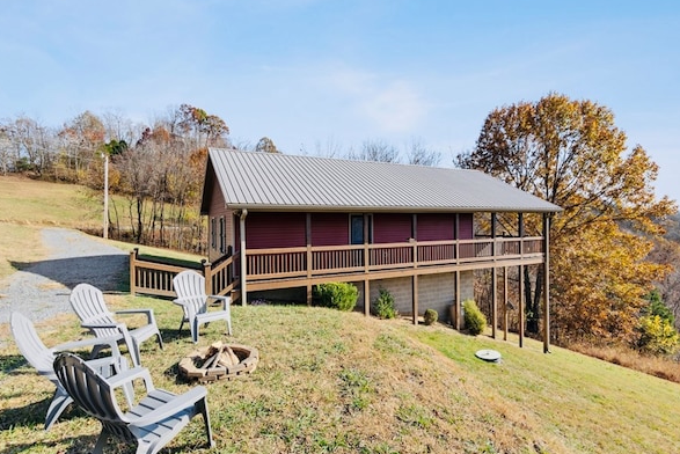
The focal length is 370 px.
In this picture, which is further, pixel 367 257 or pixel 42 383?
pixel 367 257

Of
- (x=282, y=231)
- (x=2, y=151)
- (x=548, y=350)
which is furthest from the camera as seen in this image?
(x=2, y=151)

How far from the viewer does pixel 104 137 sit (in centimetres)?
4144

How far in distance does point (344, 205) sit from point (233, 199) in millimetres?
3239

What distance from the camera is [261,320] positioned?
8026 mm

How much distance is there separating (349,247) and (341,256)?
1.56 feet

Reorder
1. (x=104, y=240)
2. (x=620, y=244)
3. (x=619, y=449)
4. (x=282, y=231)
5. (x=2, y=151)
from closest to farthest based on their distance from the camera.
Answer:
(x=619, y=449) → (x=282, y=231) → (x=620, y=244) → (x=104, y=240) → (x=2, y=151)

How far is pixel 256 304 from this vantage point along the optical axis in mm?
10711

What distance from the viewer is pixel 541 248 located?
16.1m

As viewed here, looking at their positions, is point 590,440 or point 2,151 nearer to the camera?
point 590,440

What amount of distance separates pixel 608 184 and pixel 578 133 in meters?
3.22

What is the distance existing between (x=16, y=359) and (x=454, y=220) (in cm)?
1386

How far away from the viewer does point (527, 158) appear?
21.7 m

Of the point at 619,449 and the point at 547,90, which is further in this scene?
the point at 547,90

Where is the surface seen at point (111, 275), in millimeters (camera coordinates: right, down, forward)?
(-8168, 1721, 13218)

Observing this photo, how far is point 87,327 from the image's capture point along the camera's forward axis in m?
5.07

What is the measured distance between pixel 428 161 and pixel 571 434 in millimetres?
36399

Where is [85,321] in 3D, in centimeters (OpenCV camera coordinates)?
(-378, 140, 548)

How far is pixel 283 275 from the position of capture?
35.3 feet

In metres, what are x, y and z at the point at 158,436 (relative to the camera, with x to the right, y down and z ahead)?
(-1.46, 1.68, 2.96)

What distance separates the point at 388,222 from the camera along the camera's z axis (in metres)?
14.0

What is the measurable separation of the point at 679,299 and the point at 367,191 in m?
31.4

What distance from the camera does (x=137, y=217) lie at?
99.5ft
